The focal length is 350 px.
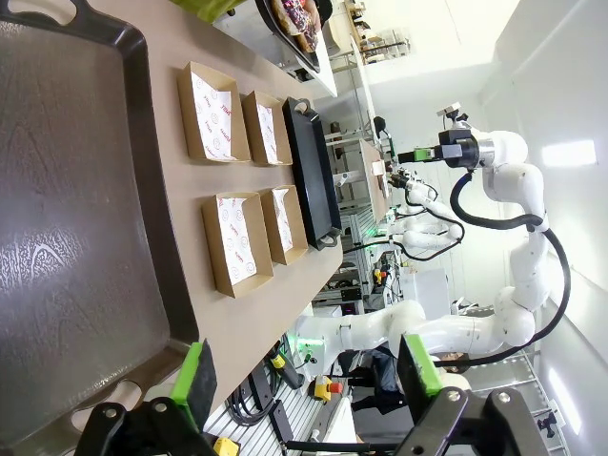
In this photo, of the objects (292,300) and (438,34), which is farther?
(438,34)

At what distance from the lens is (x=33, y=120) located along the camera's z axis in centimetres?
22.4

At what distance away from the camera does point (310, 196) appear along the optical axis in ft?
2.891

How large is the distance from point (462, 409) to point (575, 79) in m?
3.249

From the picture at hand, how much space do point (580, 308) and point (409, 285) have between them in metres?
1.886

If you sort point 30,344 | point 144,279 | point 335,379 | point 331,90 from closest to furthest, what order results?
point 30,344 < point 144,279 < point 335,379 < point 331,90

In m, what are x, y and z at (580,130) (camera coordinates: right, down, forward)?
(2.348, -0.839, 2.172)

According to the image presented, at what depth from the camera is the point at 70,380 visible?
0.733 ft

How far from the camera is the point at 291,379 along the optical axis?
2.924 ft

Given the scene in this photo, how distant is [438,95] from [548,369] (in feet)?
12.166

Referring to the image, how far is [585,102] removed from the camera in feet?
6.565

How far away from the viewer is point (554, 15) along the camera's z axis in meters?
2.015

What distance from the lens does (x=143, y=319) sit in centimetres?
32.2

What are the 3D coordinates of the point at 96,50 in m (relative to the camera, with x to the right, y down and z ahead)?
(-0.225, -0.195, 0.293)

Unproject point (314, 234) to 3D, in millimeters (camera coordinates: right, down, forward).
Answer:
(24, 15, 825)

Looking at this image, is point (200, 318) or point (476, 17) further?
point (476, 17)

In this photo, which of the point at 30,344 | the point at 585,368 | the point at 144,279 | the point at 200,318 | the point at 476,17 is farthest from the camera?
the point at 476,17

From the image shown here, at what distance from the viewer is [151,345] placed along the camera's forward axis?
12.74 inches

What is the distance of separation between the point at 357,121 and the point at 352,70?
65.8cm

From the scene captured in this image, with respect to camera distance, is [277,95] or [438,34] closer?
[277,95]

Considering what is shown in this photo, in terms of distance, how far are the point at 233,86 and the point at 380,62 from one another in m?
3.907

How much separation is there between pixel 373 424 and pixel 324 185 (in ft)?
11.092

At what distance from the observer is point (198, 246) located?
0.438 meters
